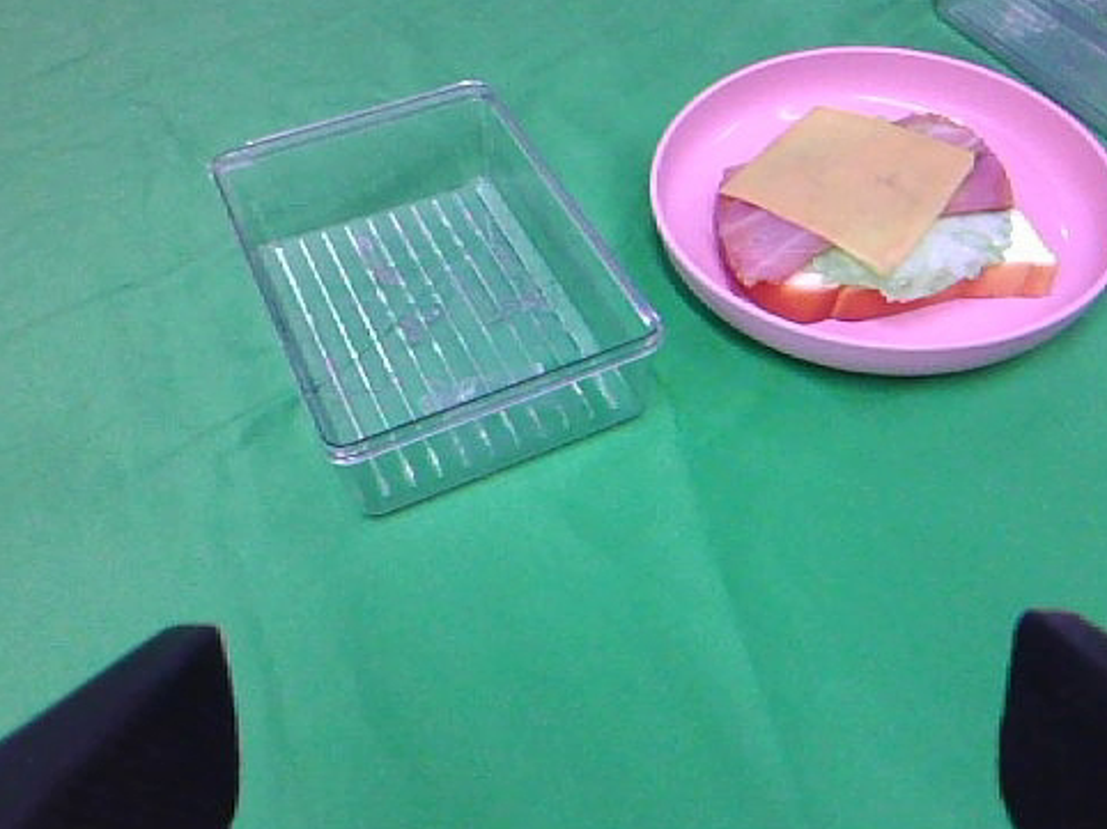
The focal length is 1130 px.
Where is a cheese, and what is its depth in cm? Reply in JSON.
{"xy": [857, 180], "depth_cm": 50.9}
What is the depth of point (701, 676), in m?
0.388
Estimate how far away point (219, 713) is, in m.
0.116
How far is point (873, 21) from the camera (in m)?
0.653
